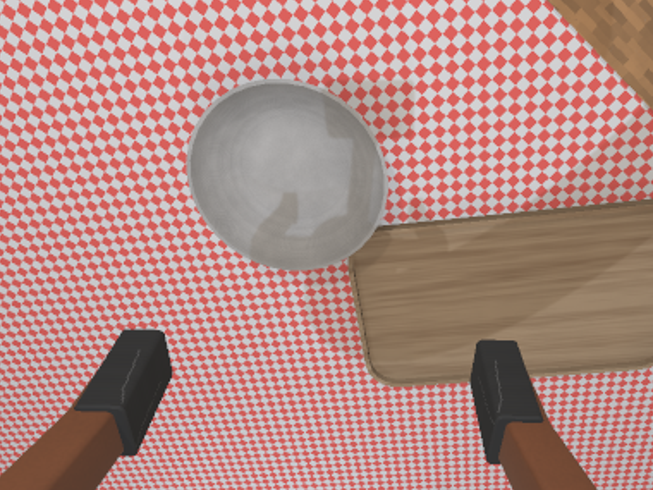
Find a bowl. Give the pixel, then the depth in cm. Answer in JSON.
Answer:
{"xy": [287, 174], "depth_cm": 47.6}

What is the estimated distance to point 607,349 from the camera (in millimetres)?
522

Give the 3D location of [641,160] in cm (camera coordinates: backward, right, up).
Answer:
(-43.6, 25.7, 6.9)

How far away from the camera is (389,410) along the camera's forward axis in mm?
596

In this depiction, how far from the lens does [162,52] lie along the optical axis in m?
0.447

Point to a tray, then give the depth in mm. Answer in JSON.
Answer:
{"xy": [524, 289], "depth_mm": 501}

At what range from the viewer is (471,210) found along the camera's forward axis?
475mm

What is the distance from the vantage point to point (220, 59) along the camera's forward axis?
1.455ft

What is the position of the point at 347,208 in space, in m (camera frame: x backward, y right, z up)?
(-0.476, 0.019, 0.030)

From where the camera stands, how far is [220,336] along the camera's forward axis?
0.572 meters

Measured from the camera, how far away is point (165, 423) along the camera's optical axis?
644 mm

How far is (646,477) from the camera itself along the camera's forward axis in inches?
23.79
